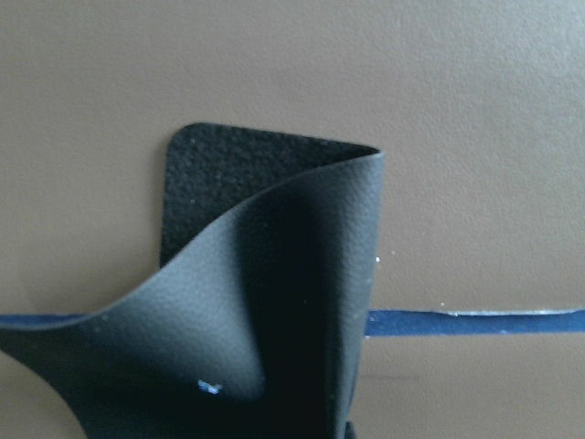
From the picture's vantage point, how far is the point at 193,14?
4.73 inches

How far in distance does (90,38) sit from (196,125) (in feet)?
0.123

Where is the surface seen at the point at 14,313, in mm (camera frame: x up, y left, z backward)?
(-31, 91, -136)

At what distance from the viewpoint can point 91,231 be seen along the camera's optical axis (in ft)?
0.433

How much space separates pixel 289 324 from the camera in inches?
5.18

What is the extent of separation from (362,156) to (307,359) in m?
0.066

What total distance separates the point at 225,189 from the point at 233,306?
1.40 inches

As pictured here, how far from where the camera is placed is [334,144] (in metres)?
0.129

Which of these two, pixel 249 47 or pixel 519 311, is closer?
pixel 249 47

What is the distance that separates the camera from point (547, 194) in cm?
13.8

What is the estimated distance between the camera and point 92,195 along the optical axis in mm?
130

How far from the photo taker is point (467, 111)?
5.14 inches

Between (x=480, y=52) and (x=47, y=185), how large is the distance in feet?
0.449

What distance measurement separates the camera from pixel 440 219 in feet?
0.452

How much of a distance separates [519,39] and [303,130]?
0.071 meters

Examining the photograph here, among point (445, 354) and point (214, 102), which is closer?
point (214, 102)

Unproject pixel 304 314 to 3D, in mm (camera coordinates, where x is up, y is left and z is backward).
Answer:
(-30, -3, -130)

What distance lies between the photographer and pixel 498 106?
5.15 inches

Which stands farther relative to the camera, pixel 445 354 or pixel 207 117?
pixel 445 354

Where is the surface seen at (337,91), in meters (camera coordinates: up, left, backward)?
(0.038, -0.013, -0.127)

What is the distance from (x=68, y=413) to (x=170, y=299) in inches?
2.65
